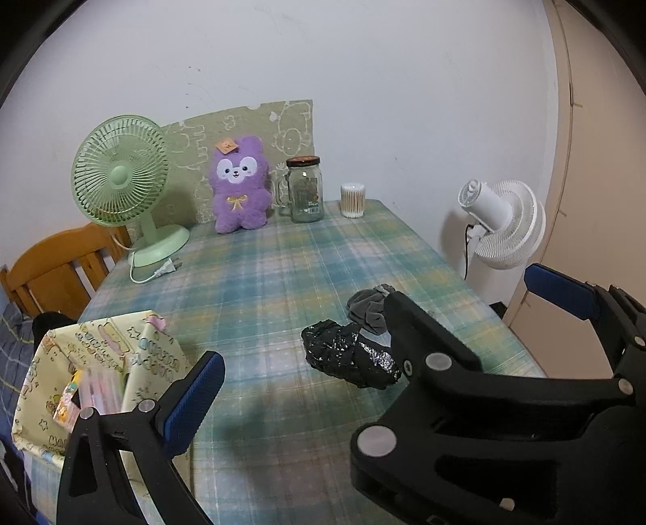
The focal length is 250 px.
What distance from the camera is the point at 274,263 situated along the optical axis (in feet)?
1.346

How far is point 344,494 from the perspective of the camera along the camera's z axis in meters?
0.142

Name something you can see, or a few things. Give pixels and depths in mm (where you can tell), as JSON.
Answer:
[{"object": "glass jar", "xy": [305, 190]}, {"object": "wooden chair", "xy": [53, 271]}, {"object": "plaid tablecloth", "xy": [283, 275], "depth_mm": 380}, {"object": "grey drawstring pouch", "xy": [370, 309], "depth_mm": 268}, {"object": "purple plush toy", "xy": [240, 186], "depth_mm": 475}, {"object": "green desk fan", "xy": [121, 178]}]

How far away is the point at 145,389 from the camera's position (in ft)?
0.434

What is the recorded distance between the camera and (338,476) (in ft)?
0.512

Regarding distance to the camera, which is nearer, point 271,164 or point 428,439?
point 428,439

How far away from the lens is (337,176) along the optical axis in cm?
60.8

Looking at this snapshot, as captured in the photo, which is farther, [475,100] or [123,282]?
[475,100]

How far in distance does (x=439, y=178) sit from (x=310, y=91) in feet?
1.500

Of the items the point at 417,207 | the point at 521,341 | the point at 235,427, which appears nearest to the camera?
the point at 235,427

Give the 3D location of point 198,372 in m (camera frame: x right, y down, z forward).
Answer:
(-0.054, 0.038, 0.090)

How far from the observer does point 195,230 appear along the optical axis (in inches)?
21.78

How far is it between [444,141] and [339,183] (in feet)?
1.167

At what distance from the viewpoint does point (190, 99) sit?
0.399 m

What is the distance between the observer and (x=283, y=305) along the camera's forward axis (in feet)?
1.067

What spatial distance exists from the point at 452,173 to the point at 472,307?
560 millimetres

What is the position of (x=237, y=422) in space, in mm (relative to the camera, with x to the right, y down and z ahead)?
(-83, 131, 196)

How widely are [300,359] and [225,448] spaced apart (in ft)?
0.405
